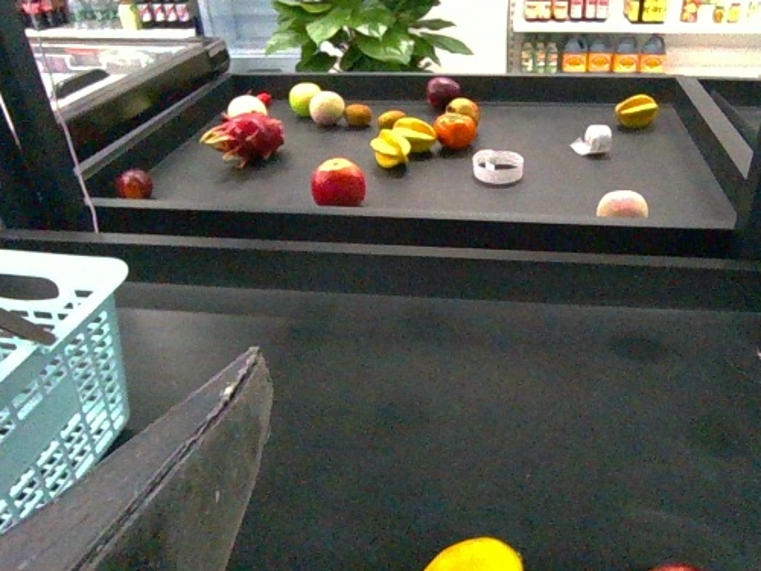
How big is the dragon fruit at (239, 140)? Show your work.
Real size: about 14.0 cm
Edge pixels: (213, 147), (281, 130)
Size in pixels = sqrt((281 - 213)^2 + (147 - 130)^2) = 70 px
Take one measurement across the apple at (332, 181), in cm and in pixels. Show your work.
Real size: about 9.4 cm
Edge pixels: (311, 181), (364, 181)
Size in pixels = 364 - 311 = 53 px
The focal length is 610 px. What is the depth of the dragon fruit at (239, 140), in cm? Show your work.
Depth = focal length * real size / size in pixels = 610 * 14.0 / 70 = 122.0 cm
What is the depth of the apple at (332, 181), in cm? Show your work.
Depth = focal length * real size / size in pixels = 610 * 9.4 / 53 = 108.2 cm
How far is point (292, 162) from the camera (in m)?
1.267
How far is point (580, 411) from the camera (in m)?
0.668
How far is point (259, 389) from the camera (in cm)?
9.6
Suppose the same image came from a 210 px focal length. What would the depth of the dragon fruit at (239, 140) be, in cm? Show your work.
Depth = focal length * real size / size in pixels = 210 * 14.0 / 70 = 42.0 cm
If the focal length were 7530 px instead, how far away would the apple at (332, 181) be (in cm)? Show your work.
Depth = focal length * real size / size in pixels = 7530 * 9.4 / 53 = 1335.5 cm
